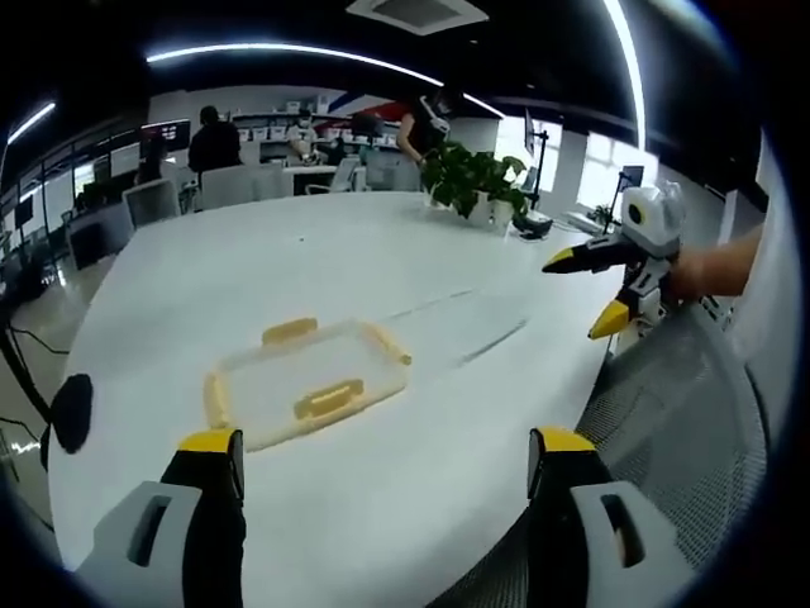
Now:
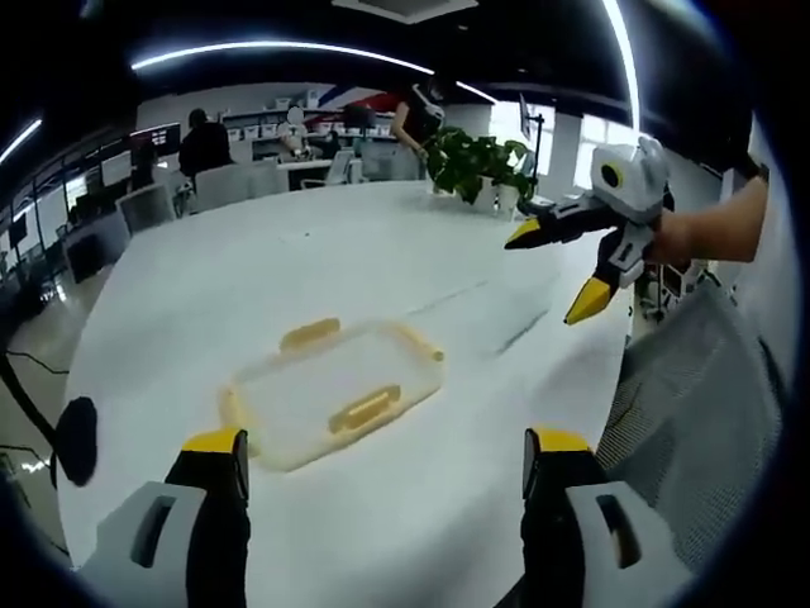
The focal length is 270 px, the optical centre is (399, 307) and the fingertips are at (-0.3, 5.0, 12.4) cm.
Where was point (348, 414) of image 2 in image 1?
[311, 402]
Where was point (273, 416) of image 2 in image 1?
[251, 401]
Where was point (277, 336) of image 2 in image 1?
[261, 331]
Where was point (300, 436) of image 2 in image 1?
[271, 421]
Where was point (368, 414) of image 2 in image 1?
[332, 405]
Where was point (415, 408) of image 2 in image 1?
[380, 404]
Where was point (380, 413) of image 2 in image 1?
[344, 405]
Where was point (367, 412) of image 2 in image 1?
[330, 402]
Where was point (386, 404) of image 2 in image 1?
[348, 397]
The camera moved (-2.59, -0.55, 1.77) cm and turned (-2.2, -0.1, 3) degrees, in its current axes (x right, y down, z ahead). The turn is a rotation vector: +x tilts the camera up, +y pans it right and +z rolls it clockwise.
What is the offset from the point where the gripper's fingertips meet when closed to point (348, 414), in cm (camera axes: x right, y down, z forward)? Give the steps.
Match in image 1: (311, 402)
Lens distortion: too large to triangulate
Depth ≈ 16.9 cm
Right of the camera ≈ -3.4 cm
Down from the camera ≈ 7.2 cm
Offset = (right, down, depth) − fingertips = (-3.4, 7.2, 16.9) − (-0.3, 5.0, 12.4) = (-3.1, 2.2, 4.5) cm
If I closed now, would that point be between the fingertips? no
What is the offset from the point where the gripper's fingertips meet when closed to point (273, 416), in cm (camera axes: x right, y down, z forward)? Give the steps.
Match in image 1: (251, 401)
Lens distortion: too large to triangulate
Depth ≈ 18.7 cm
Right of the camera ≈ -10.1 cm
Down from the camera ≈ 8.7 cm
Offset = (right, down, depth) − fingertips = (-10.1, 8.7, 18.7) − (-0.3, 5.0, 12.4) = (-9.8, 3.7, 6.3) cm
If I closed now, would that point be between the fingertips? no
